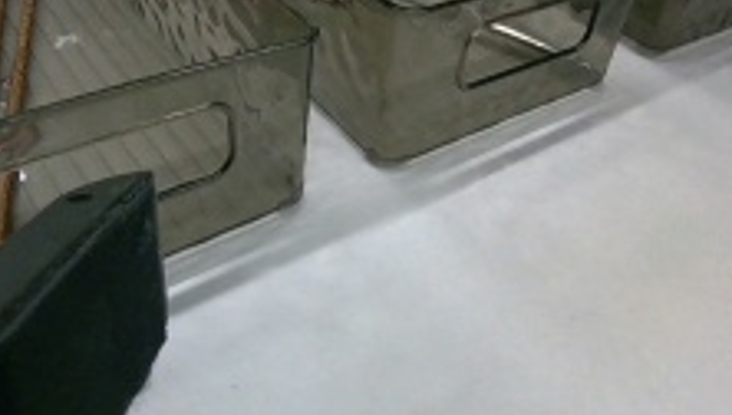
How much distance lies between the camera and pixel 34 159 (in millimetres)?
199

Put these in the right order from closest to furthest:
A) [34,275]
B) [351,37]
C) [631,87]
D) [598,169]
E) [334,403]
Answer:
[34,275], [334,403], [351,37], [598,169], [631,87]

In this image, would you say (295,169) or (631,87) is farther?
(631,87)

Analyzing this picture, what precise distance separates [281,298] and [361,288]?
28 millimetres

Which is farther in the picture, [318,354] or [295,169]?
[295,169]

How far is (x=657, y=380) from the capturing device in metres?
0.238

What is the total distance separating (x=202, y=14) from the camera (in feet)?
1.006

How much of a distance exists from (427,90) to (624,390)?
13.2cm

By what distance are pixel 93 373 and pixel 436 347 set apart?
171mm

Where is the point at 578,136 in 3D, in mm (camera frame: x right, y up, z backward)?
(101, 34, -334)

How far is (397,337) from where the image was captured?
24.3cm

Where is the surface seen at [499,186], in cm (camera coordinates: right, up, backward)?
(5.7, 0.9, -30.3)

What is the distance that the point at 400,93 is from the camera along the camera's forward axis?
27.7 cm

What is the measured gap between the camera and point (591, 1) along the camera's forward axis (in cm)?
33.0

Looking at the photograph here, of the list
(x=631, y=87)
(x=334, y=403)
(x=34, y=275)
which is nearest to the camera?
(x=34, y=275)

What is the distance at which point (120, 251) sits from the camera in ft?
0.287

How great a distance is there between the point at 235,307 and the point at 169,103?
0.242 feet

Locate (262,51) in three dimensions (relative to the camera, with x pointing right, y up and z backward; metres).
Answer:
(-0.032, 0.049, -0.223)

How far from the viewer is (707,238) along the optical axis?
0.290 metres

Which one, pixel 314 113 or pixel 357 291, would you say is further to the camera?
pixel 314 113

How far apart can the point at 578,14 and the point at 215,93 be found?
0.204m

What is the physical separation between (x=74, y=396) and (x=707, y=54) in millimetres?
414

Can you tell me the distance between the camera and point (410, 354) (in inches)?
9.38
